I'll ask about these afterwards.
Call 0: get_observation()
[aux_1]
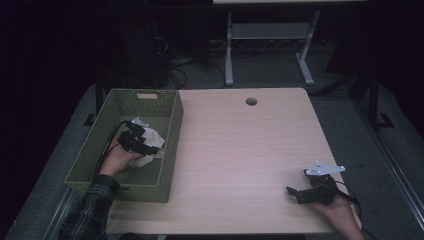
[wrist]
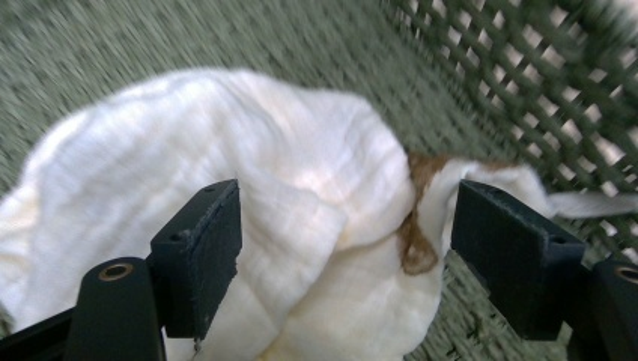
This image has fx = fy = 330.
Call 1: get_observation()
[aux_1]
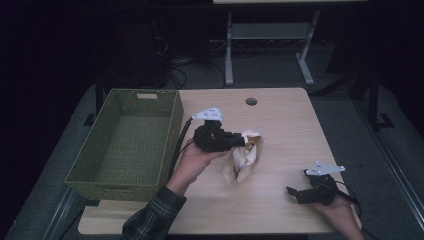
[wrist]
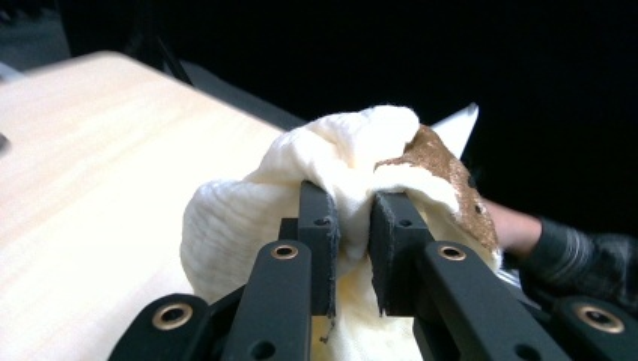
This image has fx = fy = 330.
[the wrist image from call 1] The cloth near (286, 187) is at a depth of 11 cm.
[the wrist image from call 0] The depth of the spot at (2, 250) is 12 cm.
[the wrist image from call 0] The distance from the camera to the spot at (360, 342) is 11 cm.
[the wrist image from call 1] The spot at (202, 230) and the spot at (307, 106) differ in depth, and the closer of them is the spot at (202, 230).
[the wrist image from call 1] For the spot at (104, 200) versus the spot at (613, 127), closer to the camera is the spot at (104, 200).
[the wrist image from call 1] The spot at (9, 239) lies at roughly 26 cm from the camera.
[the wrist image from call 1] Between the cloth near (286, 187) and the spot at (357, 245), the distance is 3 cm.
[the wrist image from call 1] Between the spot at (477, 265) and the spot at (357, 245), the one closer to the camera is the spot at (477, 265).
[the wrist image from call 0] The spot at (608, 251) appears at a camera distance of 13 cm.
